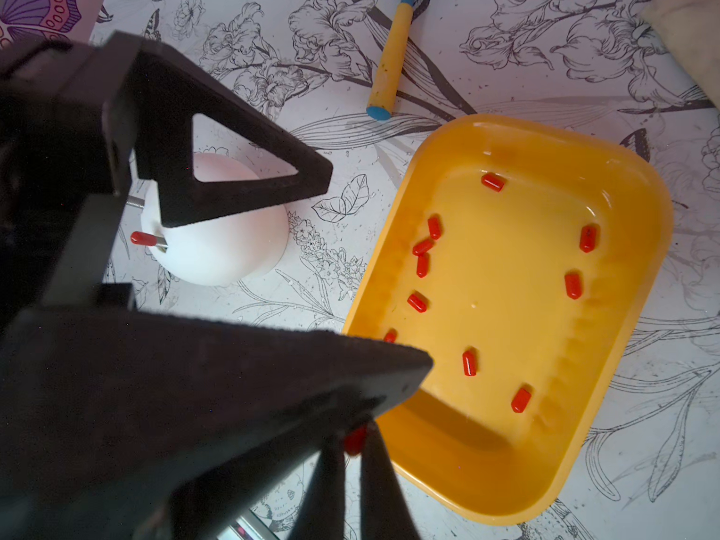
So how far away from us is the white dome at (x=226, y=257) in this picture? -> 273 mm
So how far away from us is the point at (x=450, y=127) in this picture? -> 236 mm
So how far away from us is the point at (x=470, y=188) in this picture? -> 288 mm
